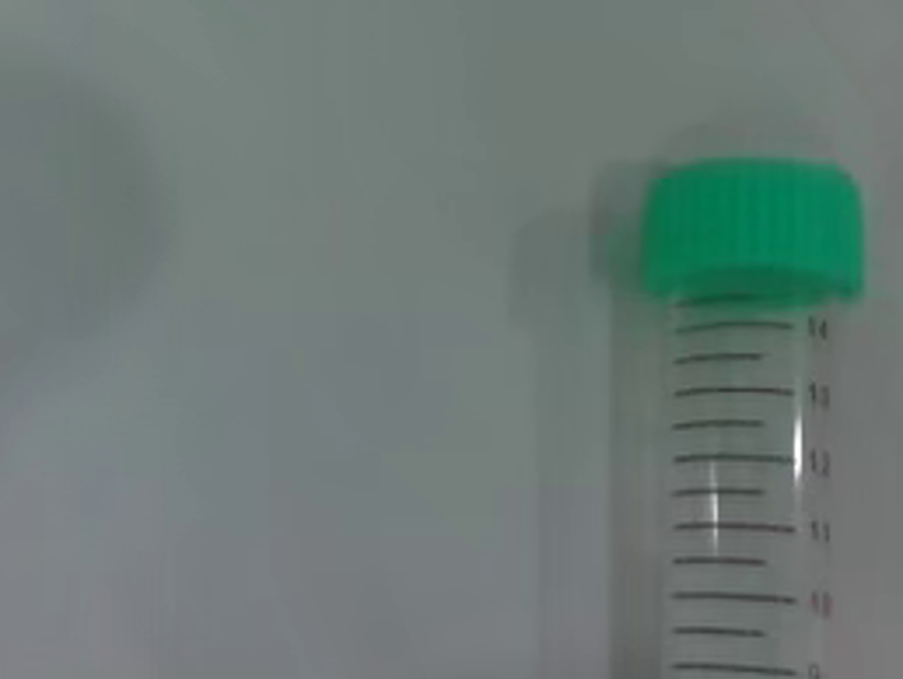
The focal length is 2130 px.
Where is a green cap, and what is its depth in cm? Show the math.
Pixel: (733, 225)
Endpoints: (645, 231), (862, 231)
Apparent size = 862 - 645 = 217 px
True size: about 2.1 cm
Depth = focal length * true size / apparent size = 2130 * 2.1 / 217 = 20.6 cm
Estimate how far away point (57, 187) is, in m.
0.208
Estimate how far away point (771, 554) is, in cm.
20.6
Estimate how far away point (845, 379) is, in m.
0.222
